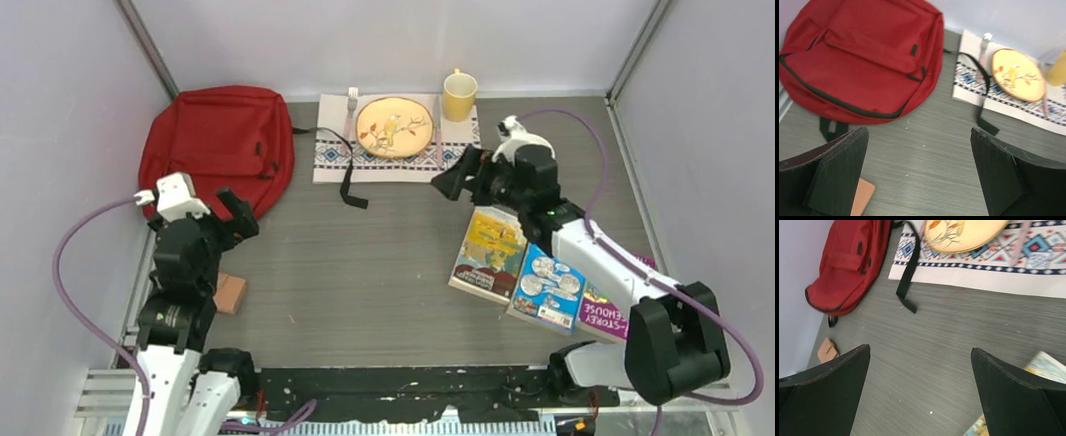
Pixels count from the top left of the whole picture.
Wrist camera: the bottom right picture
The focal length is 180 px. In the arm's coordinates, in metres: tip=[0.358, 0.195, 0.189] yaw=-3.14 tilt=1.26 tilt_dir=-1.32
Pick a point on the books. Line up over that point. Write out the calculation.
Books: at (1044, 369)
Spot straight below the gripper: (985, 365)
Error right in the picture ≈ 0.079 m
Error up in the picture ≈ -0.011 m
Picture right, in the arm's axes = (cos(yaw), sin(yaw)) = (cos(-3.14), sin(-3.14)) = (-1.000, -0.002)
Picture up, in the arm's axes = (-sin(yaw), cos(yaw)) = (0.002, -1.000)
Move = error right × picture right + error up × picture up = 0.079 × (-1.000, -0.002) + (-0.011) × (0.002, -1.000) = (-0.079, 0.011) m
Target = tip + move = (0.358, 0.195) + (-0.079, 0.011) = (0.279, 0.206) m
Distance to move = √((-0.079)² + 0.011²) = 0.080 m
Lined up to begin with (within 0.02 m)? 0.080 ≥ 0.02, so no
